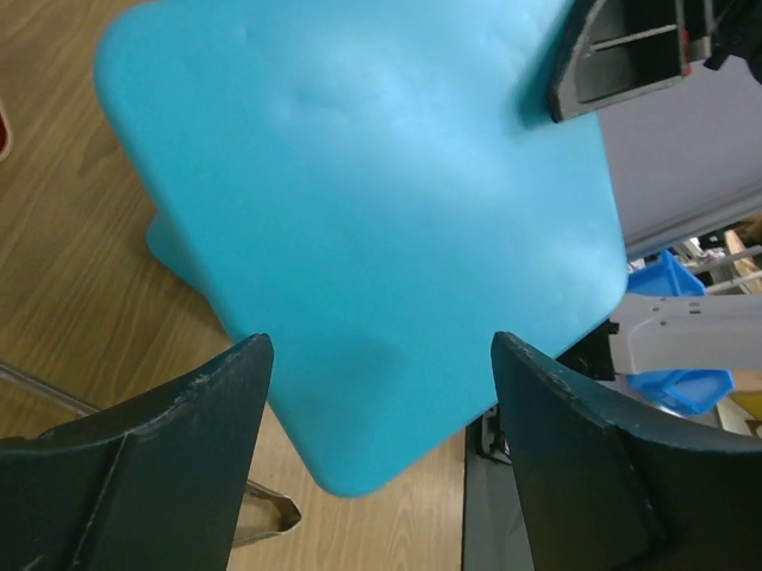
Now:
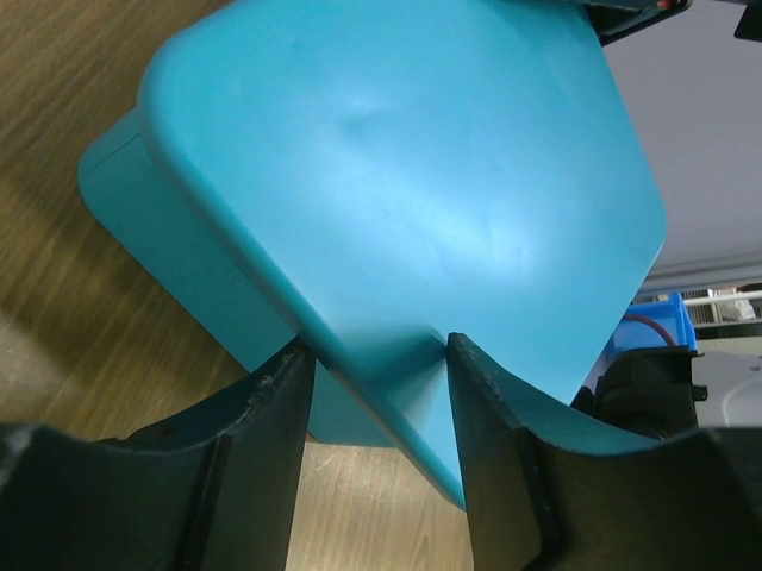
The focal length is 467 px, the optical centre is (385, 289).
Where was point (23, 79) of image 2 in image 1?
[117, 200]
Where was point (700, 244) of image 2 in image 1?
[662, 204]
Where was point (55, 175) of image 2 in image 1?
[136, 242]
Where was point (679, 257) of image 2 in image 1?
[650, 220]
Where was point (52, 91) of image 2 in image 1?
[130, 203]
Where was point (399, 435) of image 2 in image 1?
moved
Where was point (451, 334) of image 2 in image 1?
on the gripper
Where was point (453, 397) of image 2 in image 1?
on the gripper
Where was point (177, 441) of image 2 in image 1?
on the gripper
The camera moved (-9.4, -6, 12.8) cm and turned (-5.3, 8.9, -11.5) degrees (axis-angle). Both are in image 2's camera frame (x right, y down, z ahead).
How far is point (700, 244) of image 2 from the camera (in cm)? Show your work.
Match in image 1: (662, 204)
Lens distortion: small
With the camera's turn undone = (662, 204) rotated by (5.3, -8.9, 11.5) degrees = (590, 214)
Shift in x = 590 - 700 = -110 px
Pixels from centre = 590 - 385 = 205 px
Depth = (focal length * move right - pixels from centre * move ahead) / shift = (467 * (-9.4) - 205 * 12.8) / (-110) = (-4389.8 - 2624) / (-110) = -7013.8 / (-110) = 63.8 cm
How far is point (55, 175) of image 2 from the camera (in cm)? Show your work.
Match in image 1: (136, 242)
Lens distortion: small
With the camera's turn undone = (136, 242) rotated by (5.3, -8.9, 11.5) degrees = (49, 128)
Shift in y = 128 - 175 = -47 px
Pixels from centre = 128 - 289 = -161 px
Depth = (focal length * move down - pixels from centre * move ahead) / shift = (467 * (-6) - (-161) * 12.8) / (-47) = (-2802 - (-2060.8)) / (-47) = -741.2 / (-47) = 15.8 cm
